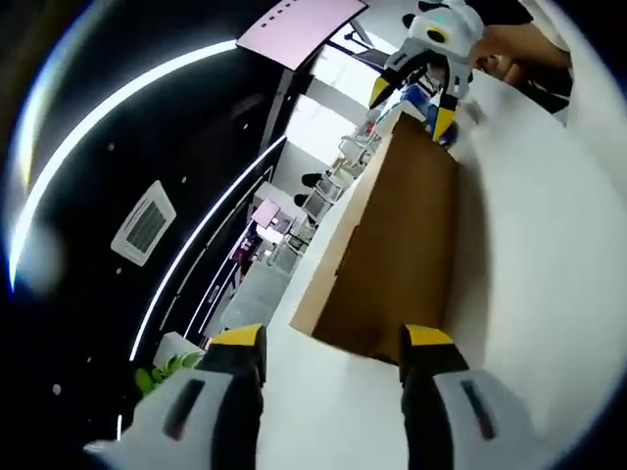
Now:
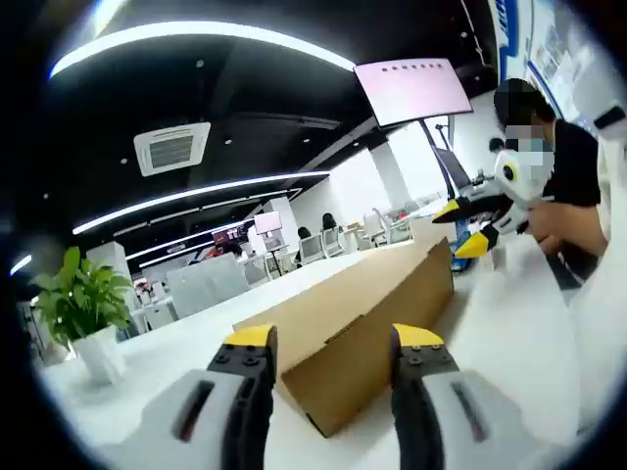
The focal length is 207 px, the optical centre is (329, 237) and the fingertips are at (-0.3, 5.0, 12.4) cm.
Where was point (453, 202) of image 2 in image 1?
[380, 79]
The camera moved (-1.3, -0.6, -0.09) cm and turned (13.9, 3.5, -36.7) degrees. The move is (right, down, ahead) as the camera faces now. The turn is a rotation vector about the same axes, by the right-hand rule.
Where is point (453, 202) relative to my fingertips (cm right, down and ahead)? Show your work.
In image 1: (380, 79)
Lens distortion: too large to triangulate
Depth: about 27.4 cm
Right of the camera: about 19.1 cm
Down from the camera: about -5.5 cm
Offset = (right, down, depth) - fingertips = (19.1, -5.5, 27.4) - (-0.3, 5.0, 12.4) = (19.4, -10.5, 15.0) cm
Between the fingers? no
